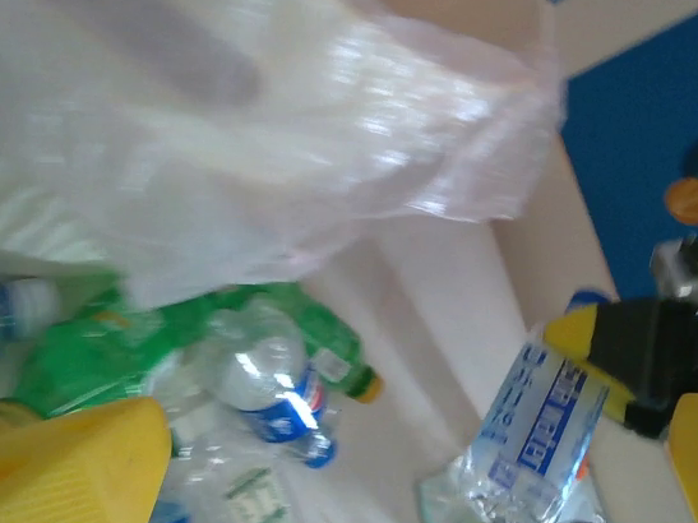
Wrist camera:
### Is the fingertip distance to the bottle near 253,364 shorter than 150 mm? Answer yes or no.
No.

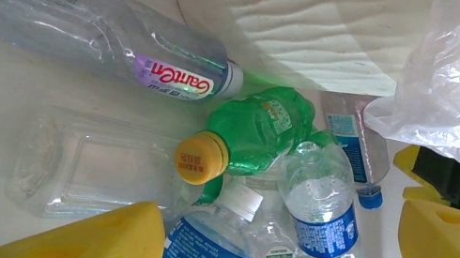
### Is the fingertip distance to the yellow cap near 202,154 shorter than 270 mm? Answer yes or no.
Yes.

